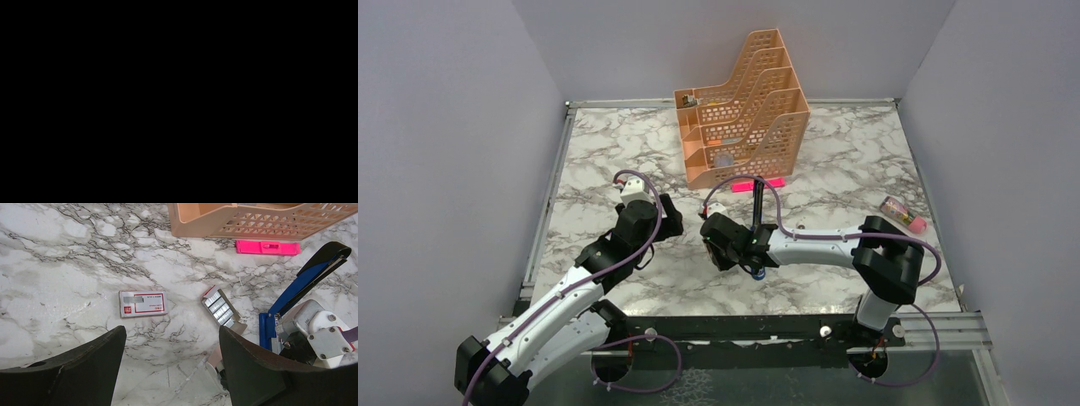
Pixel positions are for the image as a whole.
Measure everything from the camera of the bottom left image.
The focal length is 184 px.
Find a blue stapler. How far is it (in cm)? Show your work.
Location: (295, 285)
Edge pixels: (259, 339), (339, 243)
Span in pixels = √((339 - 259)² + (339 - 243)²) = 125 px
True span ≈ 18.9 cm
Depth = focal length × true span / span in pixels = 184 × 18.9 / 125 = 27.8 cm
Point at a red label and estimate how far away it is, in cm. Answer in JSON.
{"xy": [127, 310], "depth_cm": 25.7}
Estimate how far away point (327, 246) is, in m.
0.248
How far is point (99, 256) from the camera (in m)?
0.268
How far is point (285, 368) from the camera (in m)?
0.063
